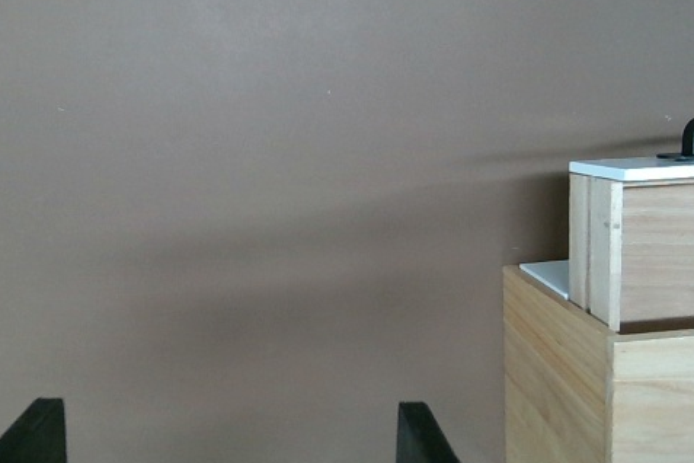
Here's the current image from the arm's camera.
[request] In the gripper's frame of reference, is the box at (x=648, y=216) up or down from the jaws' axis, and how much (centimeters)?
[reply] Up: 3cm.
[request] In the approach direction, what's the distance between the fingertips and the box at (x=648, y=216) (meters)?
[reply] 0.27m.
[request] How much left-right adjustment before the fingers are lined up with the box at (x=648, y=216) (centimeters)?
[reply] Right: 30cm.
